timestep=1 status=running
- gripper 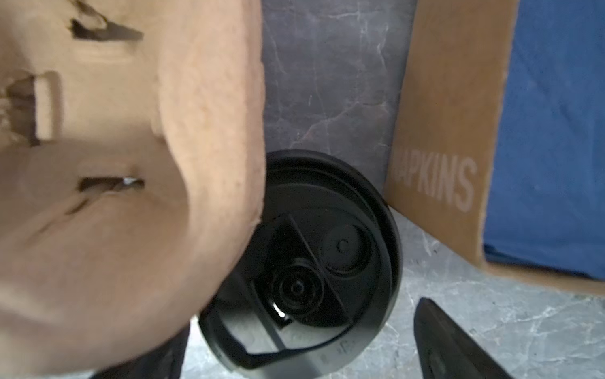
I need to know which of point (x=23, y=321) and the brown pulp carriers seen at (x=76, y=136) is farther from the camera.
That's the brown pulp carriers seen at (x=76, y=136).
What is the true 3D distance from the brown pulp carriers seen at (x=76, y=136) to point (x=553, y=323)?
approx 21.3 cm
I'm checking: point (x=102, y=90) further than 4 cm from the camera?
Yep
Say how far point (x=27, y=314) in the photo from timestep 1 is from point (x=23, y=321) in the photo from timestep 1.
About 0.1 cm apart.
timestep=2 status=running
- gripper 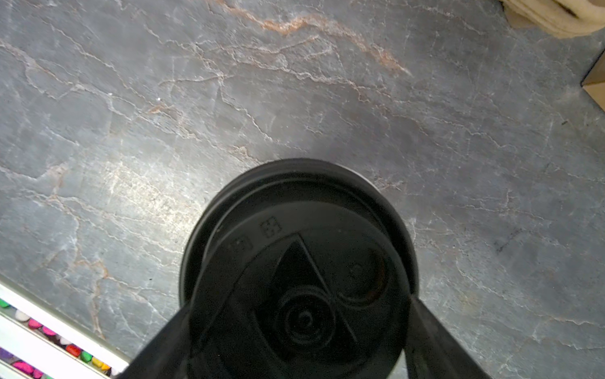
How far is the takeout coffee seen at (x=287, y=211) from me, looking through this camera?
8.2 cm from the camera.
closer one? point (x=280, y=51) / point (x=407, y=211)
The nearer one is point (x=280, y=51).
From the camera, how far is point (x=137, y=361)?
7.6 cm or so.
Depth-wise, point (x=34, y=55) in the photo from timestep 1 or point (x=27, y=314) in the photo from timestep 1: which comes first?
It looks like point (x=27, y=314) in the photo from timestep 1 is nearer.
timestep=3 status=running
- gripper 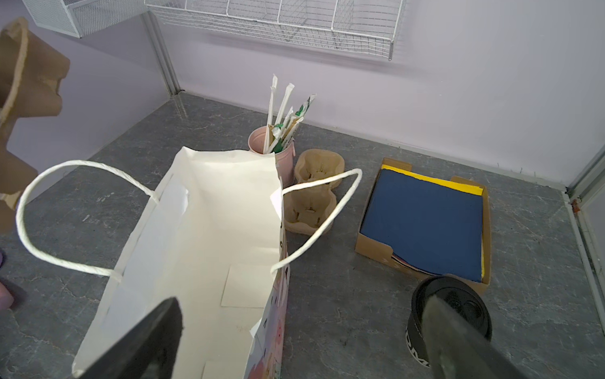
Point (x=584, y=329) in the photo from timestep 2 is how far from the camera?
About 26.5 cm.
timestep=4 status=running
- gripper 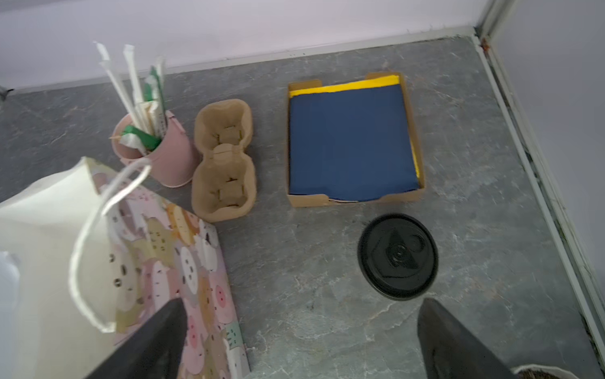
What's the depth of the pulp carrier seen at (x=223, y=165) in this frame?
The pulp carrier seen at (x=223, y=165) sits about 46.1 cm away.
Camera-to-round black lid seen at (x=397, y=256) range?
Maybe 31.0 cm.
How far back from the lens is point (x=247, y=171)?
Close to 44.5 cm.
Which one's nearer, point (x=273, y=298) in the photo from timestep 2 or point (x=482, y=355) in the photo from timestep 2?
Should be point (x=273, y=298) in the photo from timestep 2.
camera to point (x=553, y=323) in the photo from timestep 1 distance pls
Approximately 13.6 cm.
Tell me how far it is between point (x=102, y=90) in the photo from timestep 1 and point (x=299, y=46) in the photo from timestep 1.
I'd say 7.2 cm.
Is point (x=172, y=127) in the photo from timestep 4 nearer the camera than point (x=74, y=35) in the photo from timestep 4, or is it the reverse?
It's point (x=172, y=127) in the photo from timestep 4.
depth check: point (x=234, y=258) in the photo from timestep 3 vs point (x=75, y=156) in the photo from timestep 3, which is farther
I think point (x=75, y=156) in the photo from timestep 3.
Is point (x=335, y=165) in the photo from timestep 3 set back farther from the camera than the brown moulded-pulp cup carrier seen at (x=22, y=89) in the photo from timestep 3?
Yep
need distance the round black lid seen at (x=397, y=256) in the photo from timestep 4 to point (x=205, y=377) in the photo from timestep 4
Best guess: 22.4 cm.
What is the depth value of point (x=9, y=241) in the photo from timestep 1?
Its depth is about 6.7 cm.
